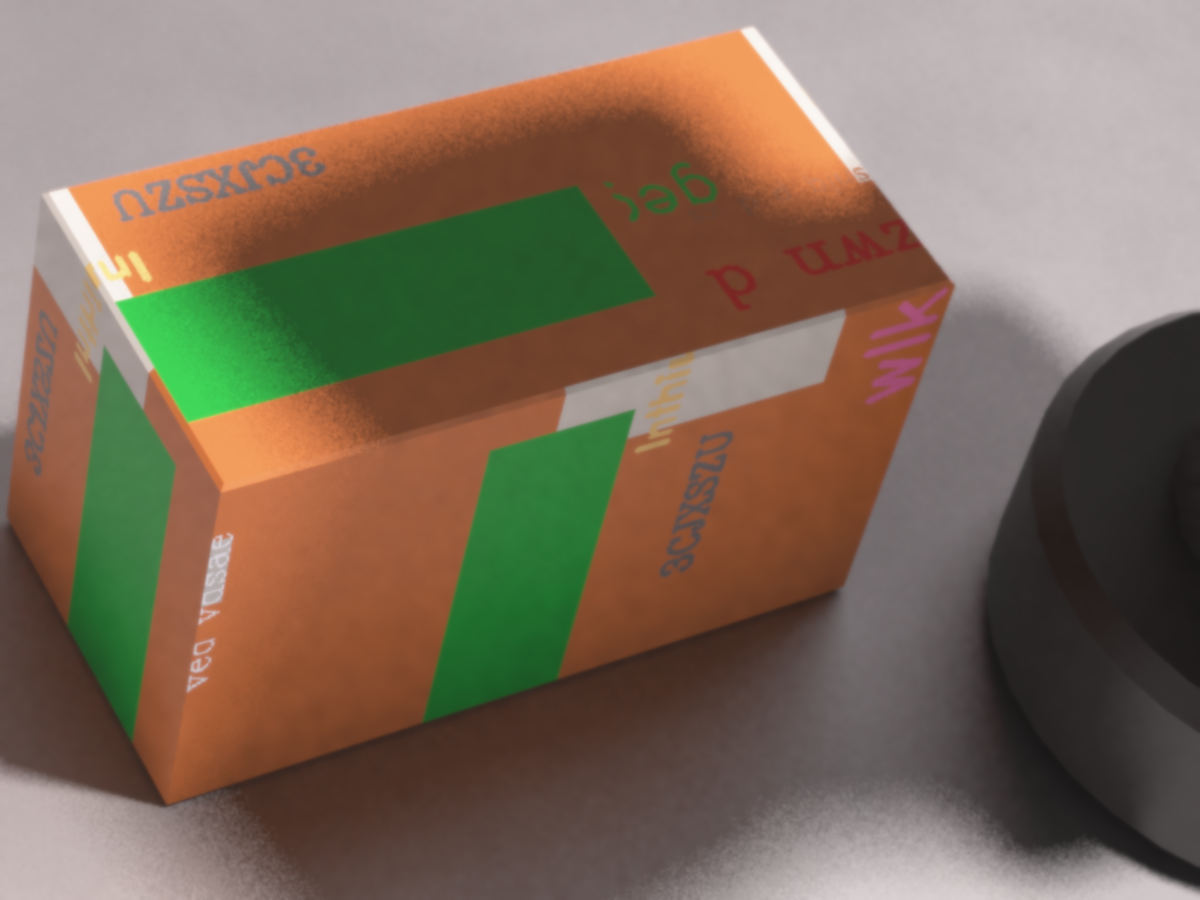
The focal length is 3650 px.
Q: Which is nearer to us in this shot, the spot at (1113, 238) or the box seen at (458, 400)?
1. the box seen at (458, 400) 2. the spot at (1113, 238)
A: 1. the box seen at (458, 400)
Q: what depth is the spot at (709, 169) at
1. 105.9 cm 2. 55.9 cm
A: 2. 55.9 cm
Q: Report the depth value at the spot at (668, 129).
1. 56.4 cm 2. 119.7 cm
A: 1. 56.4 cm
